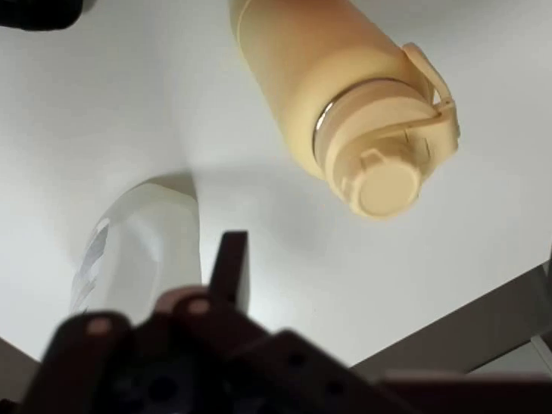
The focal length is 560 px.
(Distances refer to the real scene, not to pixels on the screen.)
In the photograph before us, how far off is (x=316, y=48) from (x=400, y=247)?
392 mm

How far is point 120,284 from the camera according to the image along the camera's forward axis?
458 mm

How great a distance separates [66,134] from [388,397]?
18.95 inches

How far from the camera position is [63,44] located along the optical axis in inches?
18.04

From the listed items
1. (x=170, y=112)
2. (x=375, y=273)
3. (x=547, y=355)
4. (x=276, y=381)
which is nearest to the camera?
(x=276, y=381)

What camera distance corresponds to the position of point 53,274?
598 mm

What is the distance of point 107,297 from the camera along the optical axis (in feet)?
1.49

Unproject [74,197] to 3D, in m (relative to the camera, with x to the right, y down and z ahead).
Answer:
(-0.196, -0.009, 0.547)

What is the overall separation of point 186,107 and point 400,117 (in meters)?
0.27

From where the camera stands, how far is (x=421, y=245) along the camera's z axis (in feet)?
2.21

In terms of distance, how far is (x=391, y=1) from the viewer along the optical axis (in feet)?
1.59

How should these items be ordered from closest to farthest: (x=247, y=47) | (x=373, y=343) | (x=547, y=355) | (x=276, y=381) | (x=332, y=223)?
(x=276, y=381) → (x=247, y=47) → (x=332, y=223) → (x=373, y=343) → (x=547, y=355)

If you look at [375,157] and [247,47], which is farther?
[247,47]

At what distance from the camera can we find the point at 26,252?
575 millimetres

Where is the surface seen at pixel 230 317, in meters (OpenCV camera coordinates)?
(-0.009, 0.022, 0.112)

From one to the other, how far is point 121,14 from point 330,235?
0.32m

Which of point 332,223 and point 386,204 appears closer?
point 386,204

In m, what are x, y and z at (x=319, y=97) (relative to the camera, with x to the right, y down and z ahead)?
(0.025, -0.062, 0.312)

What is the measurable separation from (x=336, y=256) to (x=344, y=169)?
37.8cm

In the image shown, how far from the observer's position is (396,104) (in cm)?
29.2

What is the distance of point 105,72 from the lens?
1.572ft

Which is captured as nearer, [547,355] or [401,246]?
[401,246]

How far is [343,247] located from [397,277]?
96mm
